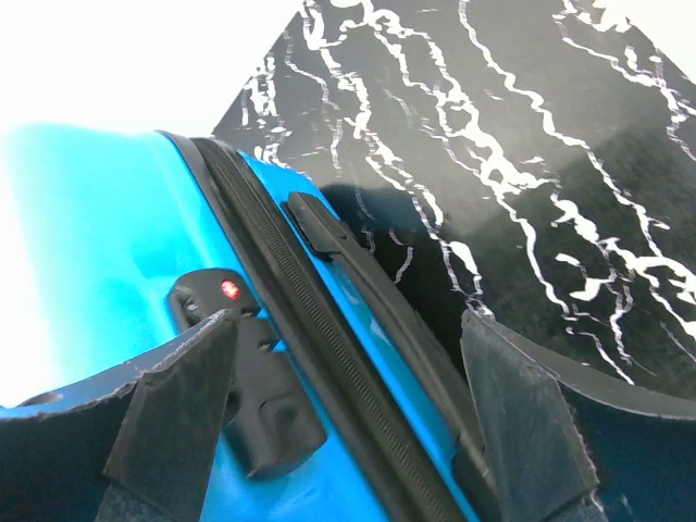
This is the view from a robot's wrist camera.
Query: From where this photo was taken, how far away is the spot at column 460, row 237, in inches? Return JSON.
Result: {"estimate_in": 11.3}
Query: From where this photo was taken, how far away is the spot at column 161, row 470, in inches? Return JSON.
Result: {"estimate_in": 3.6}
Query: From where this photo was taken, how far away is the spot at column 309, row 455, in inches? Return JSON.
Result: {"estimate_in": 6.2}
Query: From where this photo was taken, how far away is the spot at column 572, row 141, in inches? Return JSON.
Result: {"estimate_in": 9.6}
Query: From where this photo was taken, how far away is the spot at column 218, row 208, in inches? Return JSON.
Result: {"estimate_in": 8.5}
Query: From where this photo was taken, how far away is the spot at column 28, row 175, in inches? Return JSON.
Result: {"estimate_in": 6.9}
